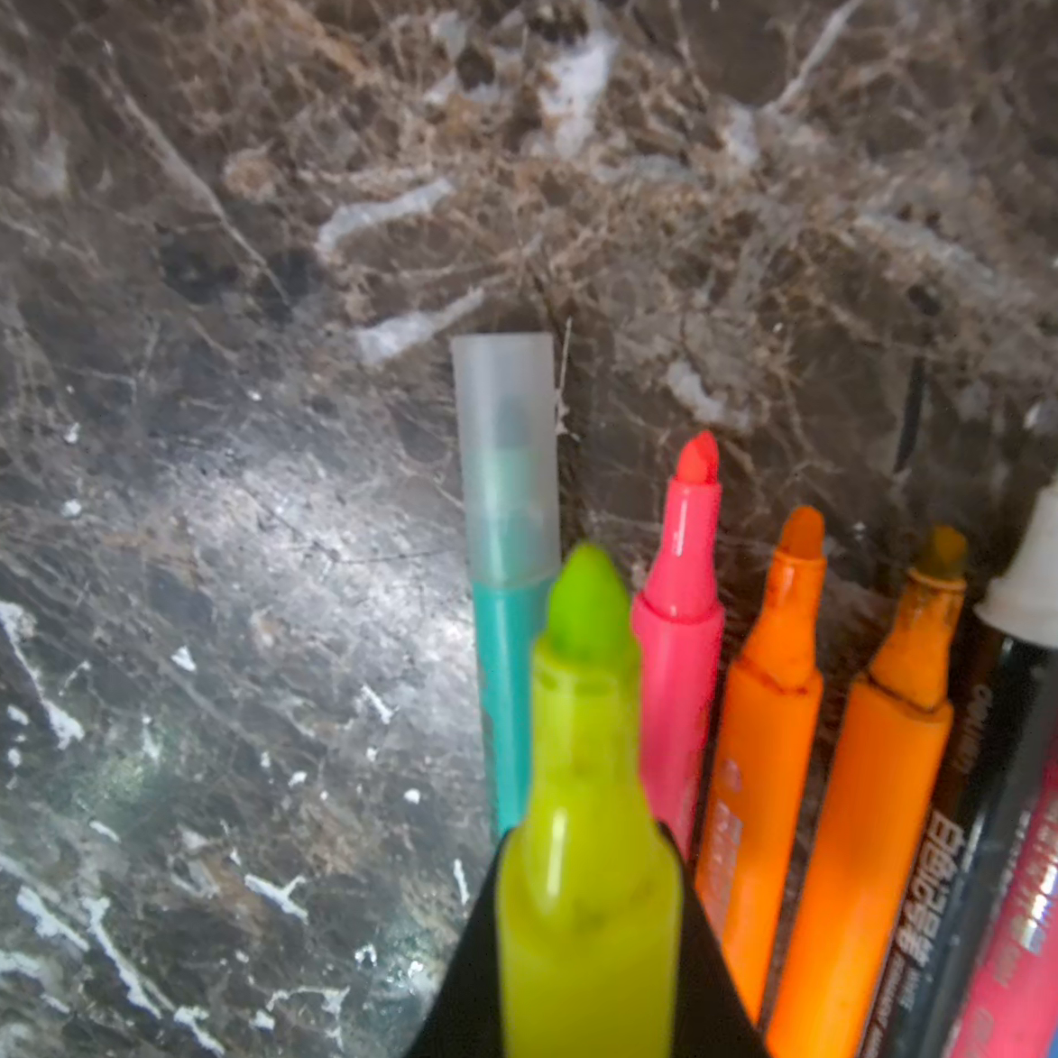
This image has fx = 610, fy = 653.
the marble camera depth: 10.0 cm.
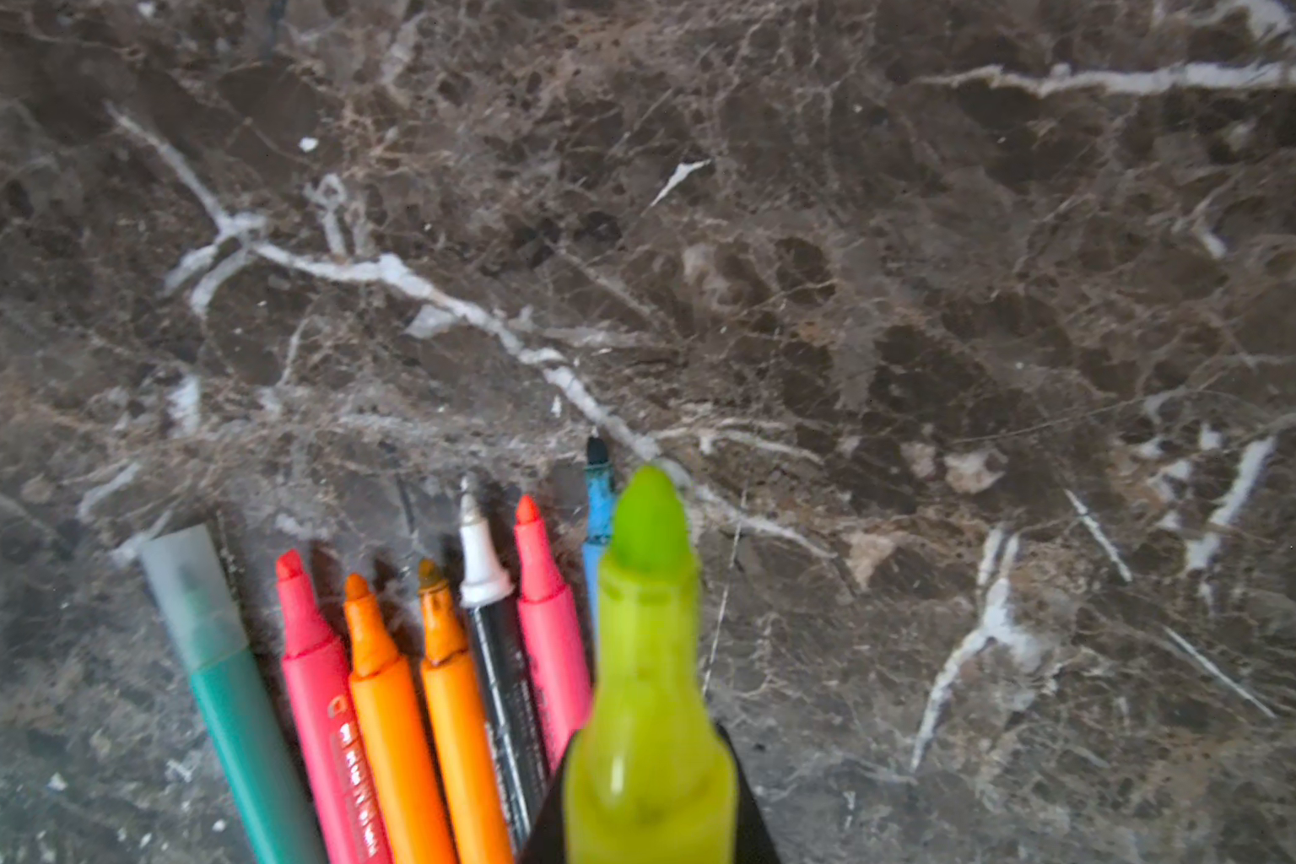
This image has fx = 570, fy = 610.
the frosted cap seen at column 191, row 595 camera depth: 15.4 cm.
